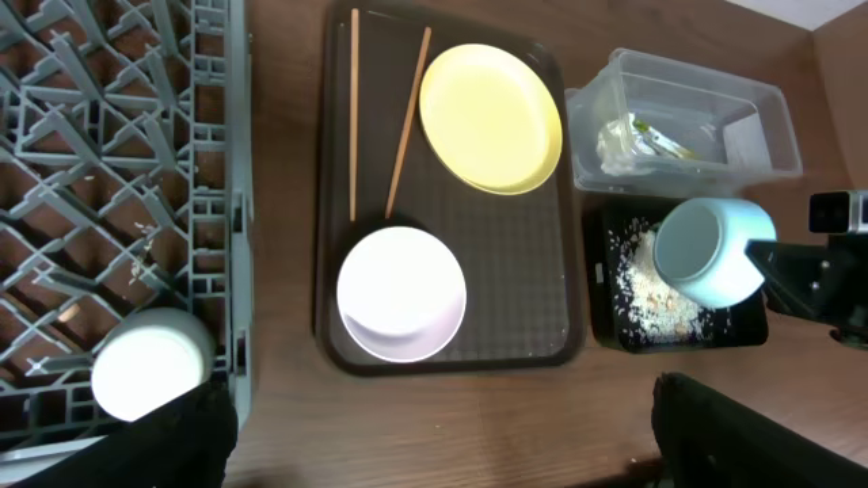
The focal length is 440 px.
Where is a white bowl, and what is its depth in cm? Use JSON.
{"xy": [402, 290], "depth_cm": 43.1}
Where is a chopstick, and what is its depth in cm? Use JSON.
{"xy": [426, 38], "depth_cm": 50.7}
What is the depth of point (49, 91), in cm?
34.3
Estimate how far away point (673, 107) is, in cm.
63.0
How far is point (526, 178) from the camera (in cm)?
52.0
